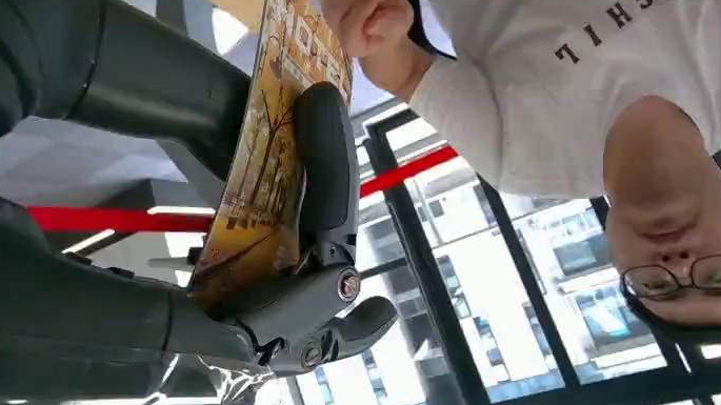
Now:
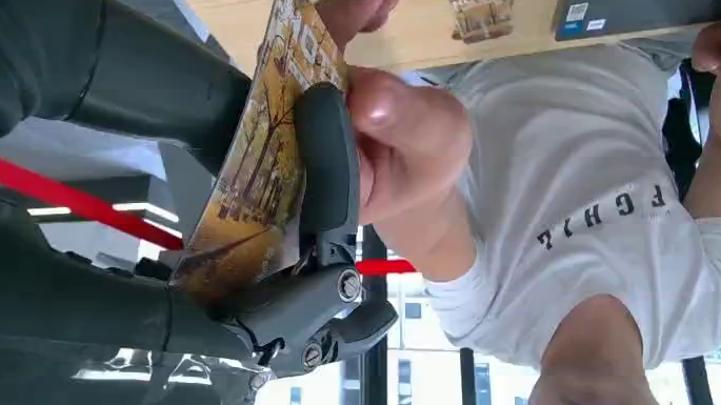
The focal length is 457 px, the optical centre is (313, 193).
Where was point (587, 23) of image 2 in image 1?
out of view
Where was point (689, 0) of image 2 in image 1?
out of view
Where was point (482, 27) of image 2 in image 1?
out of view
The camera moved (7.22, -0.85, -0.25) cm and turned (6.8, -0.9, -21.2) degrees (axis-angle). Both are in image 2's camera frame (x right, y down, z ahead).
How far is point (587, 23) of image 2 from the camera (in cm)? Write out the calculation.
In image 1: out of view, so can't triangulate
Depth ~ 46.9 cm
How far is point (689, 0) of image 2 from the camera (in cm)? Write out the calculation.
In image 1: out of view, so can't triangulate
Depth ~ 43.4 cm
